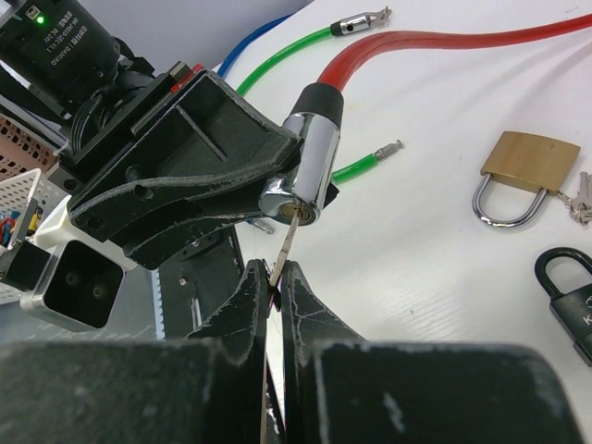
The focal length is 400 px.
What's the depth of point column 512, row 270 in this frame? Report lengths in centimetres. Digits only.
35.2
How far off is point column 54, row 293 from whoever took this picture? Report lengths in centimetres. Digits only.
20.5
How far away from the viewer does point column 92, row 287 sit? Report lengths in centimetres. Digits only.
22.6
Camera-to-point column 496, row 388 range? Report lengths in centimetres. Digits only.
3.3
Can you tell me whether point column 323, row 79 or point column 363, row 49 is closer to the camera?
point column 323, row 79
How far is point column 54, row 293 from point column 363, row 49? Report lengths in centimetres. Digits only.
20.9
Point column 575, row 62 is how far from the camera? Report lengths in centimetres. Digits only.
42.2
